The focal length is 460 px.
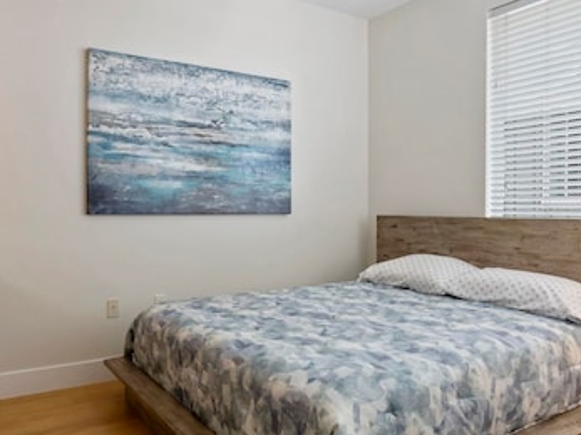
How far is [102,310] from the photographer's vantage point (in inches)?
109

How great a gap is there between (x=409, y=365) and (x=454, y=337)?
1.40 feet

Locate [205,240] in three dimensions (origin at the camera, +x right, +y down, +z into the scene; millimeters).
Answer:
(-614, 157, 3171)

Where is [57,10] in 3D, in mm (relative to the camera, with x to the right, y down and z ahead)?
(-1386, -1226, 2555)

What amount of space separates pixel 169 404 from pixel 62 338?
1.12 meters

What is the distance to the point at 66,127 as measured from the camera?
2.60 metres

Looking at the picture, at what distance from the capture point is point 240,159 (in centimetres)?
330

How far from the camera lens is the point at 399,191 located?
391 cm

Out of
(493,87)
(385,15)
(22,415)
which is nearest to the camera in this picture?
(22,415)

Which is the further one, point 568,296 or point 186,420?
point 568,296

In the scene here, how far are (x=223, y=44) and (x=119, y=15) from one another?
0.75 metres

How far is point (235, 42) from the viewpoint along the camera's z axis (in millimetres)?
3299

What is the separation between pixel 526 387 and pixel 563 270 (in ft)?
3.81

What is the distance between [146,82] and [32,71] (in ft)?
2.21

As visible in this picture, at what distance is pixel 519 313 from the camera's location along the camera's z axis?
245cm

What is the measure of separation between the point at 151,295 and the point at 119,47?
160cm

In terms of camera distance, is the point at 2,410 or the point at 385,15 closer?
the point at 2,410

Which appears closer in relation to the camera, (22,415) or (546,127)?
(22,415)

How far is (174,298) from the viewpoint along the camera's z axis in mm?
3022

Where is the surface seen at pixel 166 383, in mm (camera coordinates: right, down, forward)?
(-566, 746, 2027)

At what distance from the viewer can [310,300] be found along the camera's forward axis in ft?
8.53

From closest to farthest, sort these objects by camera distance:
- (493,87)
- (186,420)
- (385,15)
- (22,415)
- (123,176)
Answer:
(186,420)
(22,415)
(123,176)
(493,87)
(385,15)

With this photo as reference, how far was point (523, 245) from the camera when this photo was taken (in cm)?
302
